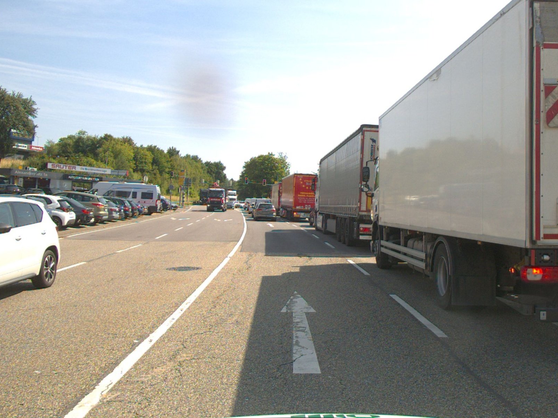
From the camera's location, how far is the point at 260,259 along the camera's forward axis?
1578cm

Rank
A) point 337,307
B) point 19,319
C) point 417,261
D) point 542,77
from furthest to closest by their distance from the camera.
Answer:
point 417,261
point 337,307
point 19,319
point 542,77

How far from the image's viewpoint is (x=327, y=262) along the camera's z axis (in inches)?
600

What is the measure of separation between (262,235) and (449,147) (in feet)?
62.9

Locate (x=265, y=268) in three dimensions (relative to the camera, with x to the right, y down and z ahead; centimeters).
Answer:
(-32, 136, 1361)

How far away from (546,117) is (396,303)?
423 centimetres

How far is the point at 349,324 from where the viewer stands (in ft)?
24.0

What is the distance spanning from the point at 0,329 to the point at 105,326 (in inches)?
49.0

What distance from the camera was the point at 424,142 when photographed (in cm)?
956

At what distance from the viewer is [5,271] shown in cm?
872

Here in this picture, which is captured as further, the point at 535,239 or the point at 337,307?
the point at 337,307

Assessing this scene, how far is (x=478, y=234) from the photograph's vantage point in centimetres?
700

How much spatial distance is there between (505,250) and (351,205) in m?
12.0

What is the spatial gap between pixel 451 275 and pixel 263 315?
2.91 metres

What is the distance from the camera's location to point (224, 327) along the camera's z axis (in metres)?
7.07

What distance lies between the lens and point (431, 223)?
9165 mm

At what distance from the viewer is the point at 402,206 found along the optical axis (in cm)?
1127

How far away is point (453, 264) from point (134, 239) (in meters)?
17.6

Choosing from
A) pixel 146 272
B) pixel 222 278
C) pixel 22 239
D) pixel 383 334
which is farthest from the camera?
pixel 146 272

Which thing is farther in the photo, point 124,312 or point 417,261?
point 417,261

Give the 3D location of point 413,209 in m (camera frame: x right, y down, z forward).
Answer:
(2.51, 0.02, 10.45)

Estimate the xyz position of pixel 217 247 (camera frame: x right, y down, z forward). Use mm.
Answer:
(-2085, 1257, 19264)

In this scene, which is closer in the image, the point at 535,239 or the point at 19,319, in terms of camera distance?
the point at 535,239
